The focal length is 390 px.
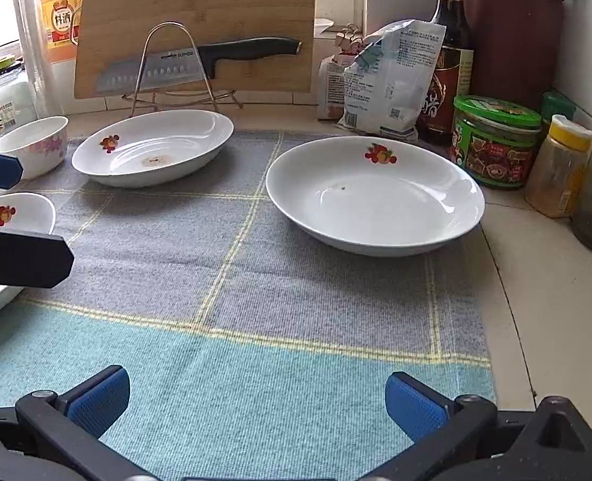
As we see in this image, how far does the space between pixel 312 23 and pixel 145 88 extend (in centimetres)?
24.1

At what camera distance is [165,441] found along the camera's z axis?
17.4 cm

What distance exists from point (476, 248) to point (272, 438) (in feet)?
0.741

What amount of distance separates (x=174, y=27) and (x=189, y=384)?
18.45 inches

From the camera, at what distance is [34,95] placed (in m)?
0.549

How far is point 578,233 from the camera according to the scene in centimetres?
32.3

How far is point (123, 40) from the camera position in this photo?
48.2cm

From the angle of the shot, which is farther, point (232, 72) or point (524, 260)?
point (232, 72)

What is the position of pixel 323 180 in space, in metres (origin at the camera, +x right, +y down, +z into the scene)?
(0.026, -0.057, 0.373)

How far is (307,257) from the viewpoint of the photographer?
29.1 centimetres

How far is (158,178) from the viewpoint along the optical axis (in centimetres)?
35.6

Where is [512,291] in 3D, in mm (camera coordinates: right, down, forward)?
(165, 35, 267)

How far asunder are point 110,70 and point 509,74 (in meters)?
0.534

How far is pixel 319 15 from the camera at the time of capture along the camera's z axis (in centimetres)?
59.6

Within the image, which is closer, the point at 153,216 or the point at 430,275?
the point at 430,275

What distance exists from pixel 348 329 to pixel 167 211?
0.199 meters

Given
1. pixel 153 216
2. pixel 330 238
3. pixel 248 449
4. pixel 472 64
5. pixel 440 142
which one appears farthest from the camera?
pixel 440 142

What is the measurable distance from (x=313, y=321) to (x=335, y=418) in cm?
6.8

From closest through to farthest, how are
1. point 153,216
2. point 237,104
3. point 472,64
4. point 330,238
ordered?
point 330,238, point 153,216, point 472,64, point 237,104

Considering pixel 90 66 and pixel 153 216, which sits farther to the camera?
pixel 90 66

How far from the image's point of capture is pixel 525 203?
1.224 feet

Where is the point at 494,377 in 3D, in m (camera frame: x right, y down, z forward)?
(0.122, 0.079, 0.209)

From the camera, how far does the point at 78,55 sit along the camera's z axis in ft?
1.626
